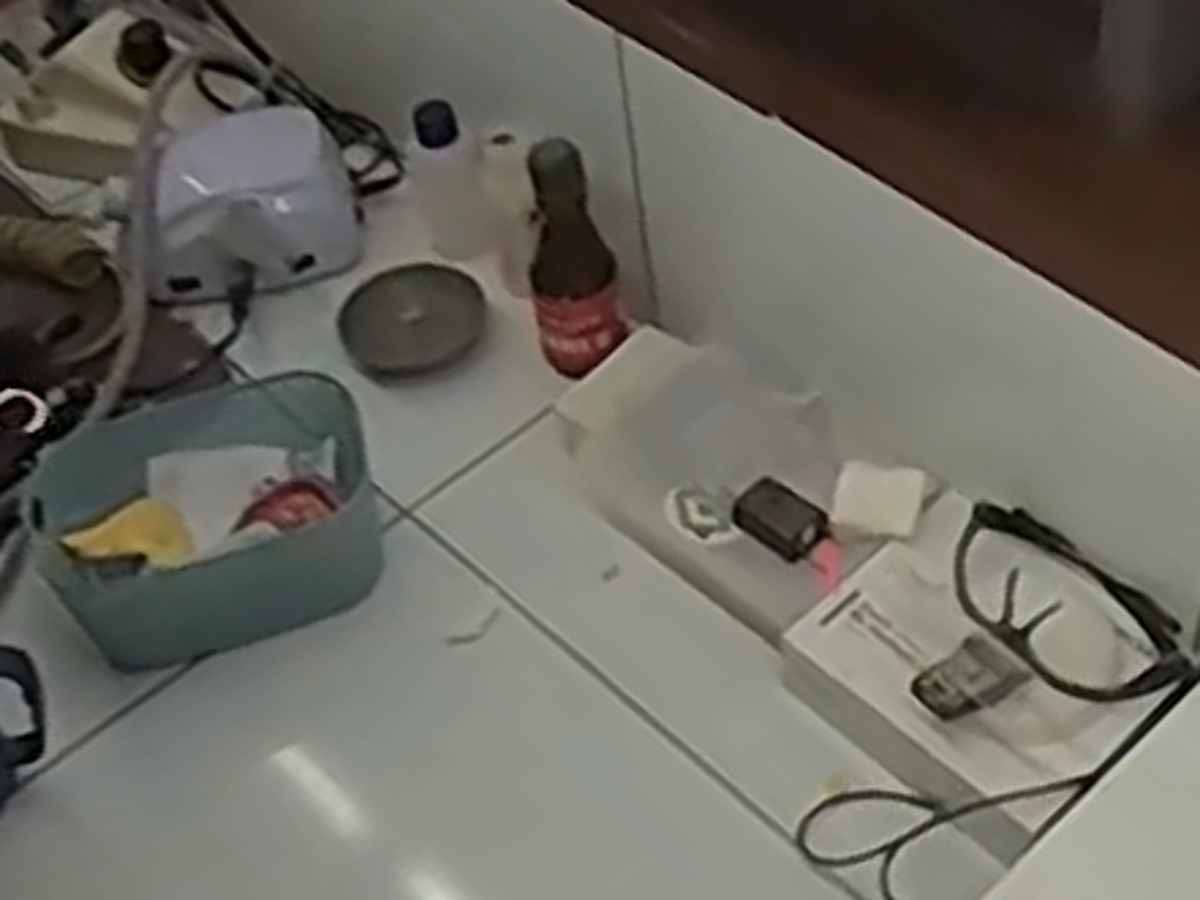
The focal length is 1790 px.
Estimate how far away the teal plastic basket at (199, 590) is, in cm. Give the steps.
Endpoints: (35, 567), (369, 470)
Physical size ~ 18.4 cm
Size in the image = sqrt((369 - 35)**2 + (567 - 470)**2) = 348 px
Distance from the camera = focal length * physical size / size in the image = 1790 * 18.4 / 348 = 94.6 cm
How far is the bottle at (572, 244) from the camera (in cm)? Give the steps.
Endpoints: (543, 138), (587, 375)
Physical size ~ 14.0 cm
Size in the image = sqrt((587 - 543)**2 + (375 - 138)**2) = 241 px
Distance from the camera = focal length * physical size / size in the image = 1790 * 14.0 / 241 = 104.0 cm
